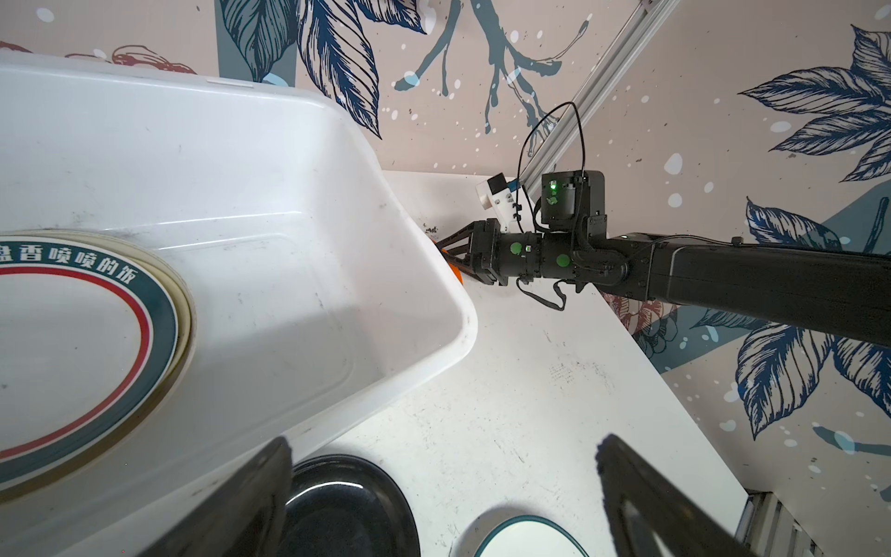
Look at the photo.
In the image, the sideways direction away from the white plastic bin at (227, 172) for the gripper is right.
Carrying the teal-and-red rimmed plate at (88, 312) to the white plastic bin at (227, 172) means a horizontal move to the right in the frame.
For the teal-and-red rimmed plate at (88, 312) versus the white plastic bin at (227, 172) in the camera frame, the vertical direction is down.
